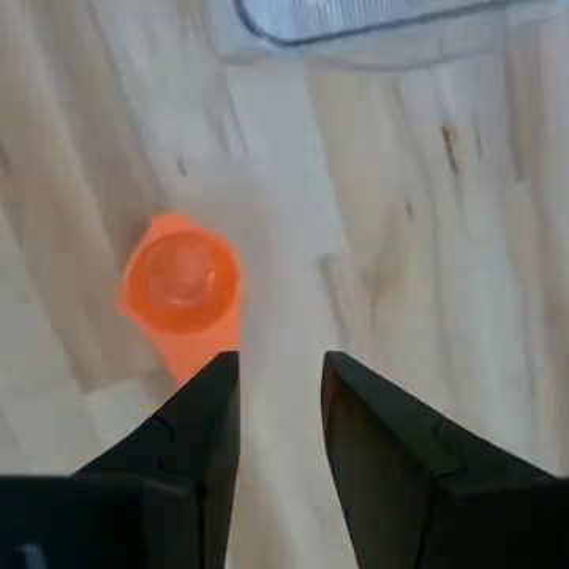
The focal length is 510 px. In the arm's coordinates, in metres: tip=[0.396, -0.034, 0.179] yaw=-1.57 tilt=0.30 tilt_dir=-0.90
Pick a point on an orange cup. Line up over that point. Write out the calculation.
Orange cup: pixel (180, 283)
Where the gripper would land: (179, 269)
Offset right in the image ≈ 0.001 m
Offset up in the image ≈ -0.008 m
Image right, in the arm's axes = (cos(yaw), sin(yaw)) = (cos(-1.57), sin(-1.57)) = (0.001, -1.000)
Image up, in the arm's axes = (-sin(yaw), cos(yaw)) = (1.000, 0.001)
Move = offset right × image right + offset up × image up = 0.001 × (0.001, -1.000) + (-0.008) × (1.000, 0.001) = (-0.008, -0.001) m
New position = tip + move = (0.396, -0.034) + (-0.008, -0.001) = (0.388, -0.035) m
Distance to move = √((-0.008)² + (-0.001)²) = 0.008 m
Lined up before moving (within 0.02 m)? 0.008 < 0.02, so yes
